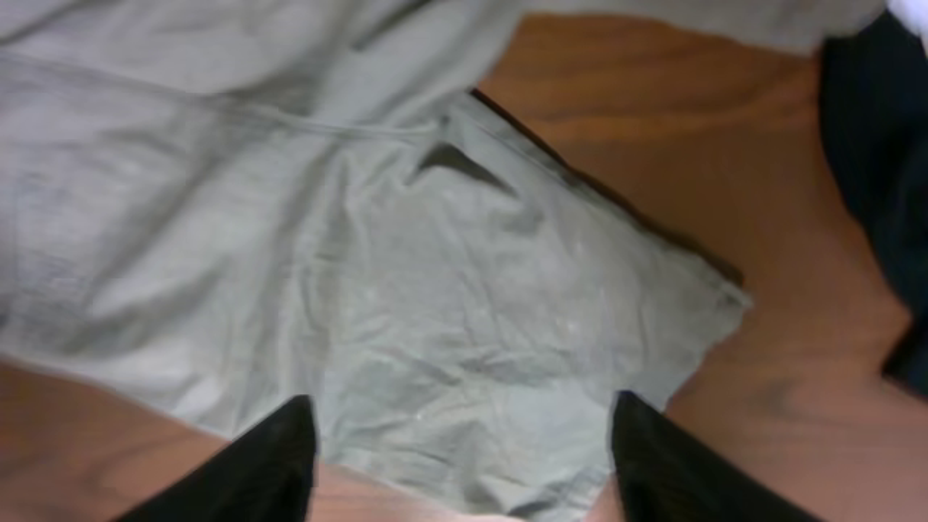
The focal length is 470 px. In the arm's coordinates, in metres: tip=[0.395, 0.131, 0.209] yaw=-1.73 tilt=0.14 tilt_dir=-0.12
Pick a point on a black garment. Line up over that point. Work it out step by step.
Black garment: at (875, 63)
Spot straight below the gripper: (463, 217)
Gap right in the image: about 0.234 m
Gap up in the image: about 0.093 m
Image right, in the arm's axes = (cos(yaw), sin(yaw)) = (cos(-1.73), sin(-1.73)) = (-0.159, -0.987)
Image up, in the arm's axes = (-sin(yaw), cos(yaw)) = (0.987, -0.159)
Move = gap right * image right + gap up * image up = 0.234 * (-0.159, -0.987) + 0.093 * (0.987, -0.159) = (0.055, -0.246) m
Target = tip + move = (0.395, 0.131) + (0.055, -0.246) = (0.450, -0.115) m
Length of the move = sqrt(0.055^2 + (-0.246)^2) = 0.252 m
Already lined up (within 0.02 m)? 0.252 >= 0.02, so no
